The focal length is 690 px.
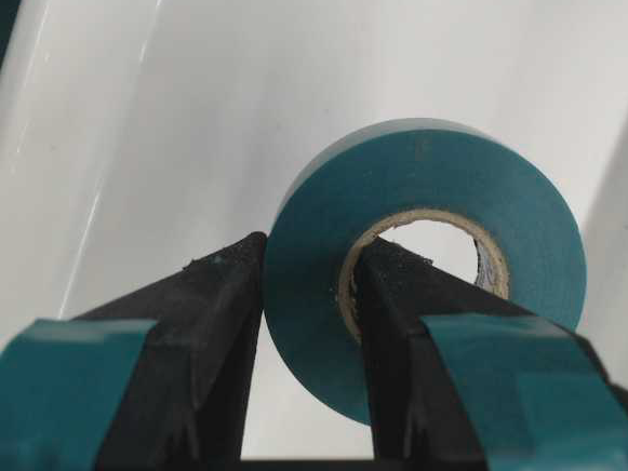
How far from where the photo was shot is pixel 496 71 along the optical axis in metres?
0.227

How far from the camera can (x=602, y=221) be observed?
0.764 ft

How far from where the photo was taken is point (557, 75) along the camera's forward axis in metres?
0.227

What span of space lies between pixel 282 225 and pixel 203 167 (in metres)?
0.113

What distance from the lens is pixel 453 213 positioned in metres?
0.123

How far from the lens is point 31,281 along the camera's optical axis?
8.72 inches

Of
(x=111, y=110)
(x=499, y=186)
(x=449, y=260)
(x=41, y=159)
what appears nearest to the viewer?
(x=499, y=186)

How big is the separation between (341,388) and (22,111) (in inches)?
4.83

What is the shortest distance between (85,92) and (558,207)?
0.501 ft

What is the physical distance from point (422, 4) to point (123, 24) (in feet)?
0.319

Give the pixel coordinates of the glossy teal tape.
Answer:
(426, 257)

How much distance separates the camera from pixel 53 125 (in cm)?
20.6

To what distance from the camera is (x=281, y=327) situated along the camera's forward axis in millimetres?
132

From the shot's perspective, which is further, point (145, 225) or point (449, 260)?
point (145, 225)

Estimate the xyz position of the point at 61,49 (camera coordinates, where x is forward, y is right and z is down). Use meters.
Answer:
(0.198, -0.073, -0.054)

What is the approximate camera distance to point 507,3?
0.225 meters

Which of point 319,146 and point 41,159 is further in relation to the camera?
point 319,146

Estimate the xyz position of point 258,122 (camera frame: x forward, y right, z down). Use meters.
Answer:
(0.230, -0.019, -0.038)
